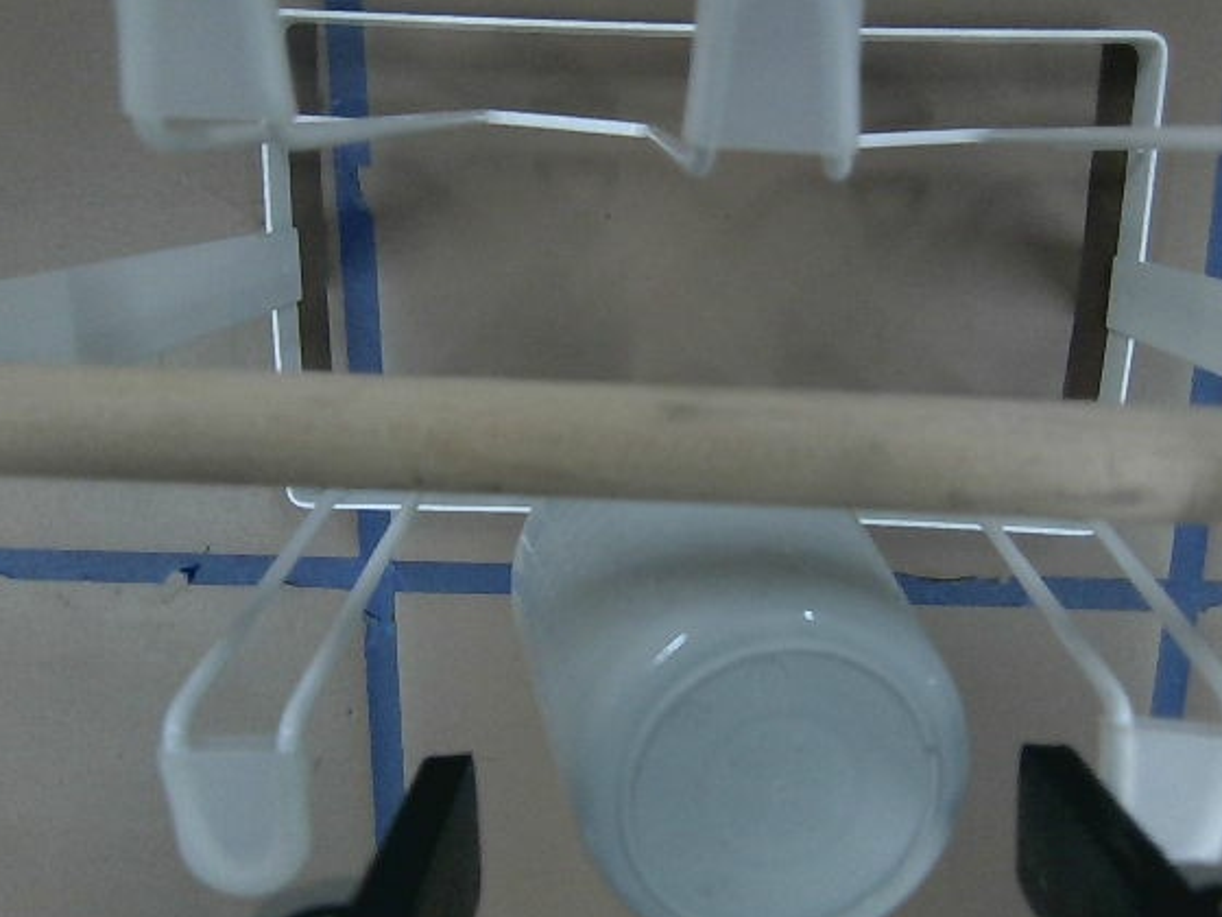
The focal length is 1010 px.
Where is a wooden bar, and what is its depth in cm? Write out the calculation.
Location: (618, 439)
Edge pixels: (661, 497), (665, 386)
Size in the image = √((665 - 661)² + (497 - 386)²) = 111 px
True size ≈ 1.2 cm
Depth = focal length · true size / size in the image = 1010 · 1.2 / 111 = 10.9 cm
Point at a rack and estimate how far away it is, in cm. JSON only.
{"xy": [775, 25], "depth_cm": 11.6}
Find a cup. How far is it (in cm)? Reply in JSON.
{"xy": [738, 756], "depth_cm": 13.8}
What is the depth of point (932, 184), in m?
0.27
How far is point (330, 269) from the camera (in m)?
0.28
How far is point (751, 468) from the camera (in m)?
0.11
